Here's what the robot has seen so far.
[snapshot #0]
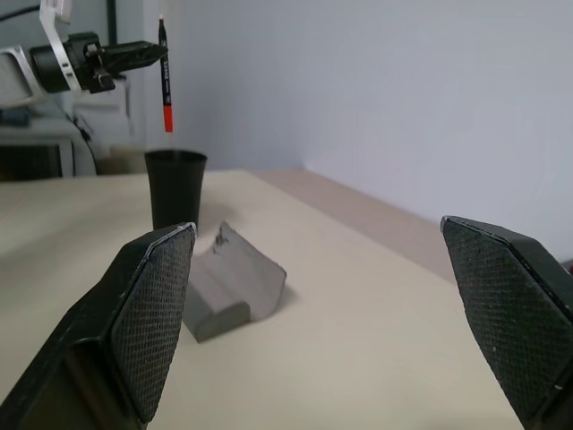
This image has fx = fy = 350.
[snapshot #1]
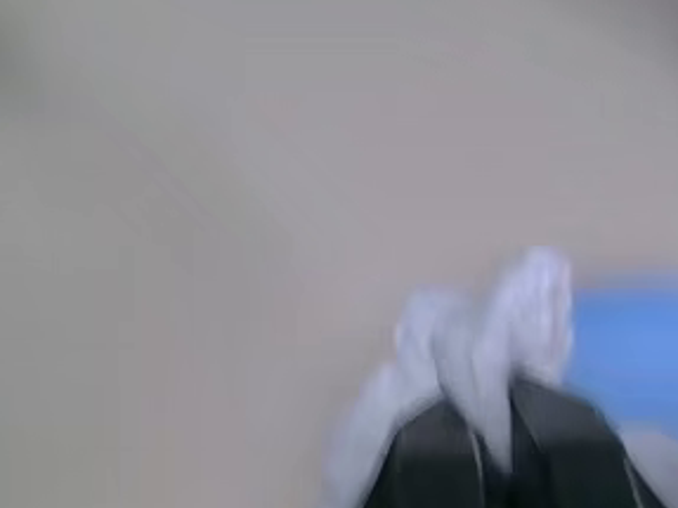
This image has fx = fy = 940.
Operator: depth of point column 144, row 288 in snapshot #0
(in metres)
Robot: approximately 0.067 metres
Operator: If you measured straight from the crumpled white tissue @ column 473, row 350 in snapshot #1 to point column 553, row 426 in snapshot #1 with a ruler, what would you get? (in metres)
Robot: approximately 0.018 metres
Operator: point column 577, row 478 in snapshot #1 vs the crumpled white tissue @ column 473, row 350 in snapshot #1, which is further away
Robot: the crumpled white tissue @ column 473, row 350 in snapshot #1
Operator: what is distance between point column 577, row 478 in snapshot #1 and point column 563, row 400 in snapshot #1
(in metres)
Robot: approximately 0.015 metres
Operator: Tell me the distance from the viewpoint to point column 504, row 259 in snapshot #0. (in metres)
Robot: approximately 0.072 metres
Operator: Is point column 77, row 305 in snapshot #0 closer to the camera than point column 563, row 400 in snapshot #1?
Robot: yes
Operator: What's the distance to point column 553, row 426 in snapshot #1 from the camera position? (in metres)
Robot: approximately 0.077 metres
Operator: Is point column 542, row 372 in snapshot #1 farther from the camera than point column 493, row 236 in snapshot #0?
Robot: yes
